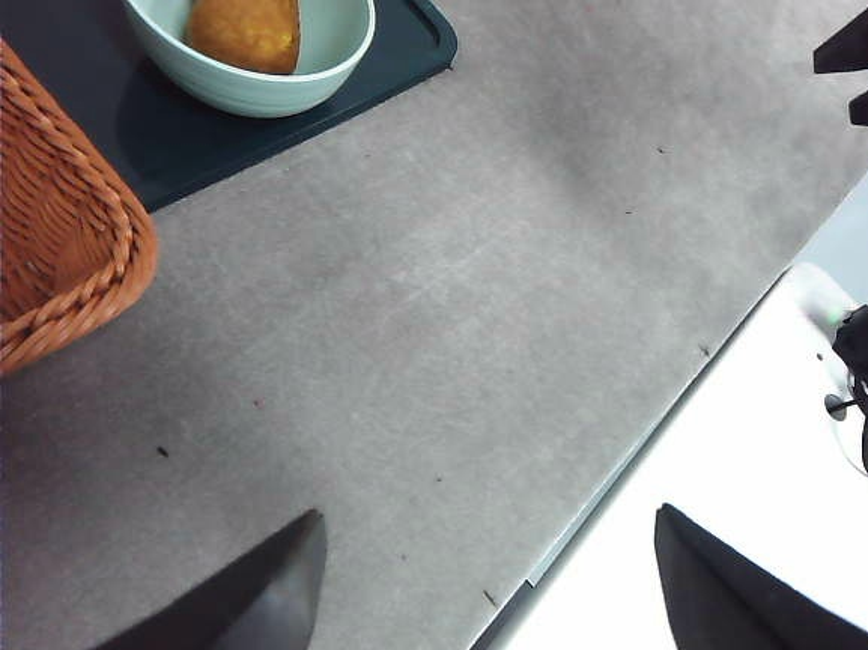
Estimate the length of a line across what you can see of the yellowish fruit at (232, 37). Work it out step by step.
Physical size: about 5.4 cm
Edge pixels: (185, 37), (298, 37)
Size in pixels = 298 - 185 = 113 px
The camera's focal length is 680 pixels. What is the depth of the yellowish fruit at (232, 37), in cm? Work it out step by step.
Distance = focal length * physical size / size in pixels = 680 * 5.4 / 113 = 32.5 cm
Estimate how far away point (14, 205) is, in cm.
27.6
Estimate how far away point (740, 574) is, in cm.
9.4
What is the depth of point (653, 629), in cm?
35.1
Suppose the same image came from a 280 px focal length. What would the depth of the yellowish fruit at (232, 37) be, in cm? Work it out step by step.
Distance = focal length * physical size / size in pixels = 280 * 5.4 / 113 = 13.4 cm
